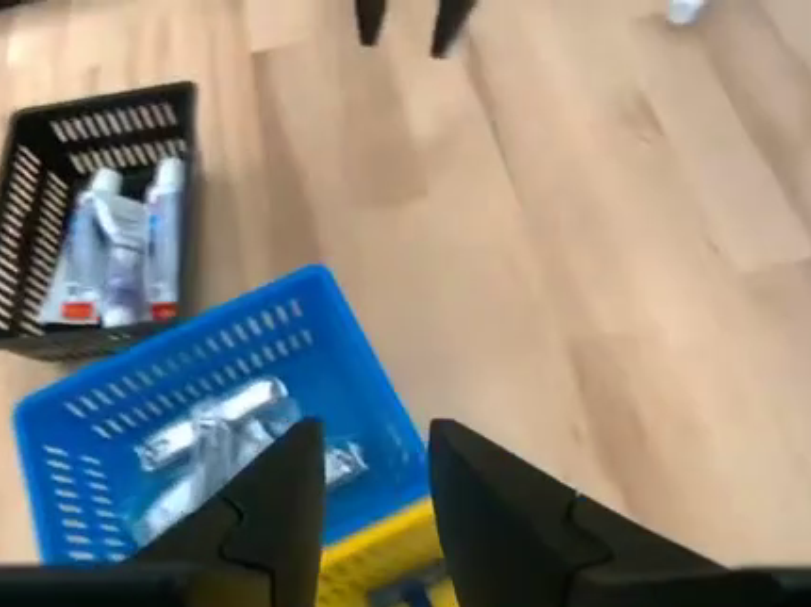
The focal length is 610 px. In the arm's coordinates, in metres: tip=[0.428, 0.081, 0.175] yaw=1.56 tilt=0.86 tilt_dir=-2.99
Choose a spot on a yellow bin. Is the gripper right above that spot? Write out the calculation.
Yellow bin: at (391, 547)
Spot straight below the gripper: (426, 581)
Error right in the image ≈ -0.010 m
Error up in the image ≈ 0.007 m
Image right, in the arm's axes = (cos(yaw), sin(yaw)) = (cos(1.56), sin(1.56)) = (0.011, 1.000)
Image up, in the arm's axes = (-sin(yaw), cos(yaw)) = (-1.000, 0.011)
Move = error right * image right + error up * image up = -0.010 * (0.011, 1.000) + 0.007 * (-1.000, 0.011) = (-0.007, -0.010) m
Goal = tip + move = (0.428, 0.081) + (-0.007, -0.010) = (0.421, 0.071) m
Distance to move = sqrt((-0.007)^2 + (-0.010)^2) = 0.012 m
Lined up (within 0.02 m)? 0.012 < 0.02, so yes
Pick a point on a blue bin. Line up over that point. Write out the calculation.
Blue bin: at (283, 332)
Spot straight below the gripper: (426, 581)
Error right in the image ≈ -0.058 m
Error up in the image ≈ 0.113 m
Image right, in the arm's axes = (cos(yaw), sin(yaw)) = (cos(1.56), sin(1.56)) = (0.011, 1.000)
Image up, in the arm's axes = (-sin(yaw), cos(yaw)) = (-1.000, 0.011)
Move = error right * image right + error up * image up = -0.058 * (0.011, 1.000) + 0.113 * (-1.000, 0.011) = (-0.114, -0.057) m
Goal = tip + move = (0.428, 0.081) + (-0.114, -0.057) = (0.314, 0.024) m
Distance to move = sqrt((-0.114)^2 + (-0.057)^2) = 0.127 m
Lined up already (within 0.02 m)? 0.127 >= 0.02, so no
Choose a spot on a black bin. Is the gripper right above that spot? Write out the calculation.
Black bin: at (112, 131)
Spot straight below the gripper: (426, 581)
Error right in the image ≈ -0.161 m
Error up in the image ≈ 0.247 m
Image right, in the arm's axes = (cos(yaw), sin(yaw)) = (cos(1.56), sin(1.56)) = (0.011, 1.000)
Image up, in the arm's axes = (-sin(yaw), cos(yaw)) = (-1.000, 0.011)
Move = error right * image right + error up * image up = -0.161 * (0.011, 1.000) + 0.247 * (-1.000, 0.011) = (-0.249, -0.158) m
Goal = tip + move = (0.428, 0.081) + (-0.249, -0.158) = (0.179, -0.077) m
Distance to move = sqrt((-0.249)^2 + (-0.158)^2) = 0.295 m
Lined up (within 0.02 m)? 0.295 >= 0.02, so no
